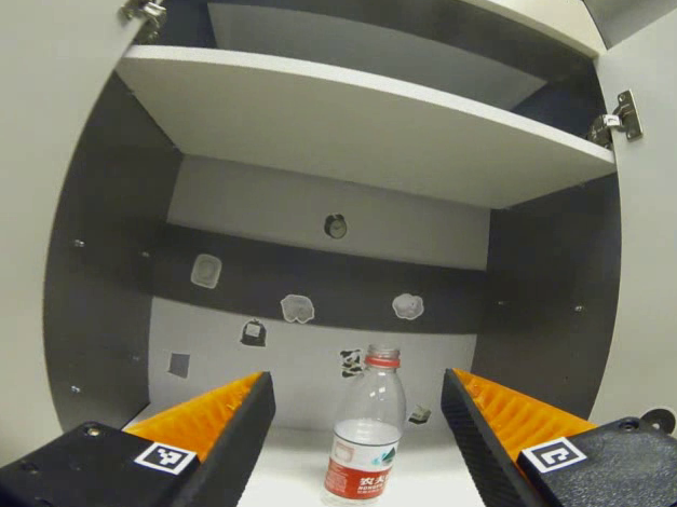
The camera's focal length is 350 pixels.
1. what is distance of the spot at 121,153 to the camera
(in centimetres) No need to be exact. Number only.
27
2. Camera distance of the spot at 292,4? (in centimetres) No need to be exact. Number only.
30
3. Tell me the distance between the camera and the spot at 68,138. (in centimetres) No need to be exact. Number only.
16
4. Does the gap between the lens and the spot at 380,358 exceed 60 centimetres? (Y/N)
N.
